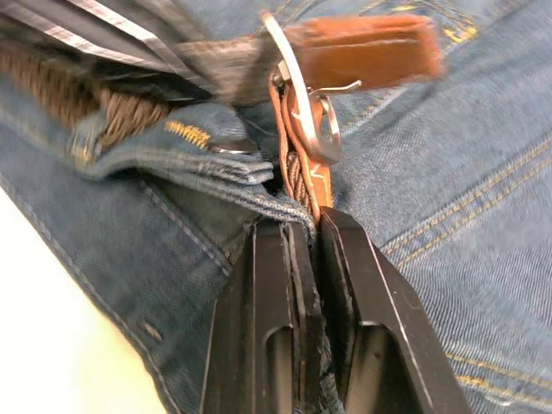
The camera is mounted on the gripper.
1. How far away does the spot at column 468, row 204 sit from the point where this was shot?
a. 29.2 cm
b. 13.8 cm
b
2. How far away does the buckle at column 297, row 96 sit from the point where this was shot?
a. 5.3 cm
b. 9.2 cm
b
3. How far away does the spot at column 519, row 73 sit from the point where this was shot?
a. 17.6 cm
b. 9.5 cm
a
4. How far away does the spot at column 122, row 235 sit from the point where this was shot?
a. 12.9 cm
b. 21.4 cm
a
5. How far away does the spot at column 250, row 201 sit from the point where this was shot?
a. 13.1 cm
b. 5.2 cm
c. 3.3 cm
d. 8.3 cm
d
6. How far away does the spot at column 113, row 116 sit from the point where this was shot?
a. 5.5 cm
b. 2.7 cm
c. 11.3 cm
c
